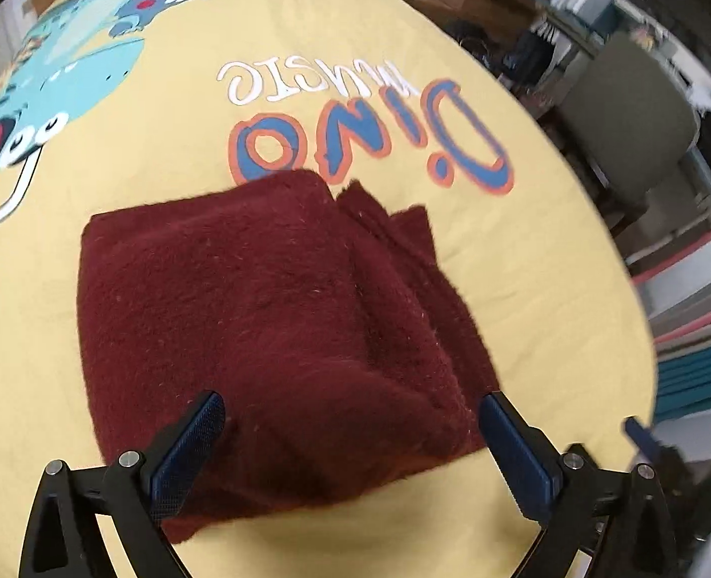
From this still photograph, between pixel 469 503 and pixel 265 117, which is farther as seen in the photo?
pixel 265 117

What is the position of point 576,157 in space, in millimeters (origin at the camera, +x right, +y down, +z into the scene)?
(713, -433, 742)

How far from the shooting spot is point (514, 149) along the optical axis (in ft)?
1.24

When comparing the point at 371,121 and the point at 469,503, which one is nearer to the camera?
the point at 469,503

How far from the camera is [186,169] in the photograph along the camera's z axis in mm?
241

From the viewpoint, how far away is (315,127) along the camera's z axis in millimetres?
288

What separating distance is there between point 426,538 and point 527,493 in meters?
0.18

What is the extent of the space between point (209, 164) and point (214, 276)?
0.15 meters

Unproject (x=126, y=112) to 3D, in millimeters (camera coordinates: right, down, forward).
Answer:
(-276, -221, 252)

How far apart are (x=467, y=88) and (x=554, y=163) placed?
0.19 m

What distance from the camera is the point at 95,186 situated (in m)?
0.21

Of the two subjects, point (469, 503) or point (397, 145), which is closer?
point (469, 503)

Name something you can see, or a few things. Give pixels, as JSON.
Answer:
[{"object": "yellow bedspread", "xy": [96, 130]}, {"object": "dark red knitted garment", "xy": [267, 316]}]

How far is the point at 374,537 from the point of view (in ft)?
0.57

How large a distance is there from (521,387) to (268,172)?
11.92 inches

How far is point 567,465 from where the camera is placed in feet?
0.20

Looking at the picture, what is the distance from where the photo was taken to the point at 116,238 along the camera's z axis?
0.17 m

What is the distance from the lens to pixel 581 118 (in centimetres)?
66.8
